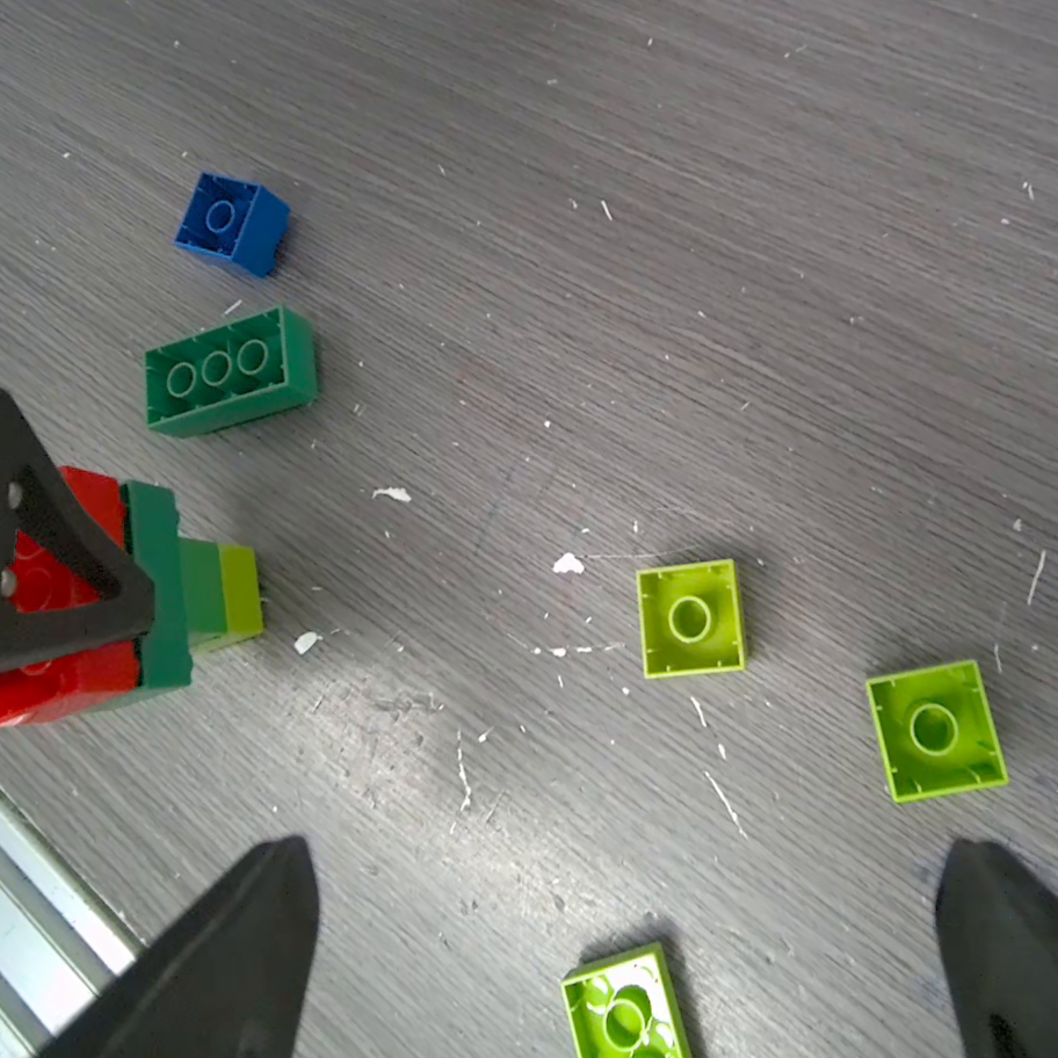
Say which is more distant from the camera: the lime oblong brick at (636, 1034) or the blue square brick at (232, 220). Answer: Looks like the blue square brick.
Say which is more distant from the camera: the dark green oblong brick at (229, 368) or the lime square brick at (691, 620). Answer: Looks like the dark green oblong brick.
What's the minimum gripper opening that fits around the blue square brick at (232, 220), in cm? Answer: 4.3 centimetres or so.
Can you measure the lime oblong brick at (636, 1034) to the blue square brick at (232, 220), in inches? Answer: About 12.3 inches, straight-line.
